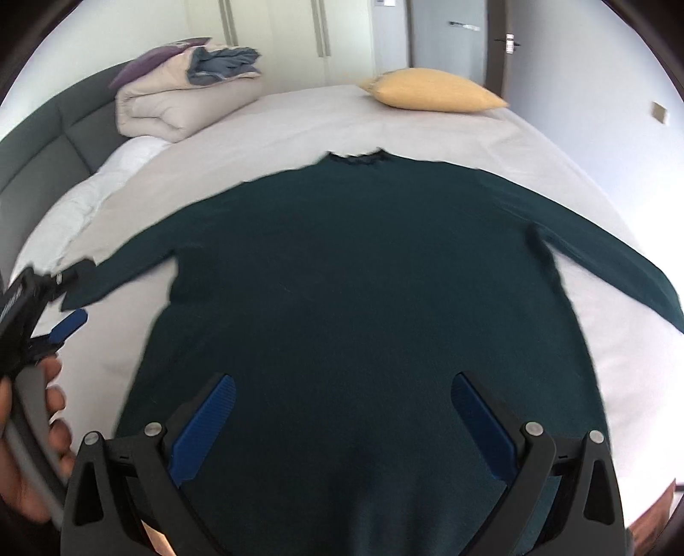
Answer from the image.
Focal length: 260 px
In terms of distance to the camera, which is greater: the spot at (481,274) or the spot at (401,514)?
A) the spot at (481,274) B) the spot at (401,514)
A
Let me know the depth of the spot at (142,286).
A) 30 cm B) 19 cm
A
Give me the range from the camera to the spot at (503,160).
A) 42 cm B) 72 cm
A
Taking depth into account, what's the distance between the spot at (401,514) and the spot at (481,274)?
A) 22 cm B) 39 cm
A
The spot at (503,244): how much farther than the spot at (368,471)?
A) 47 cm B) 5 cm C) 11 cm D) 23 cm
C
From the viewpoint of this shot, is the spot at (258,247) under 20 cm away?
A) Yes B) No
B
